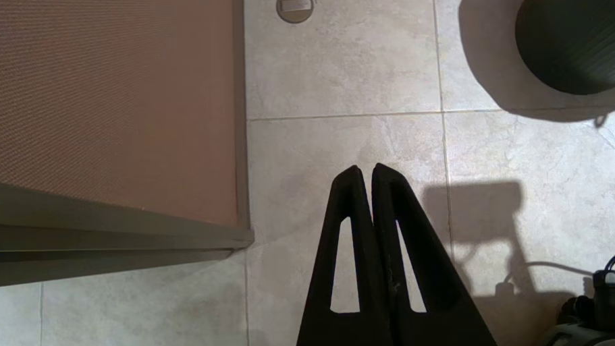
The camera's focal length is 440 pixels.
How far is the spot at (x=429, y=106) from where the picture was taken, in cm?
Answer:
The depth is 67.6 centimeters.
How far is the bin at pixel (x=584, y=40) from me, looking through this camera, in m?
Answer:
Roughly 0.542 meters.
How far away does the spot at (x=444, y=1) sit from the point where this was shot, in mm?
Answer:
That's 706 millimeters.
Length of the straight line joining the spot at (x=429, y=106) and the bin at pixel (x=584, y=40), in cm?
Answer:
It's about 21.7 centimeters.
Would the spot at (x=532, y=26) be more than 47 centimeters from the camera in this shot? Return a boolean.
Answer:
true
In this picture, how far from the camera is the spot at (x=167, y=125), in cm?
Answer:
Roughly 37.4 centimeters from the viewpoint.
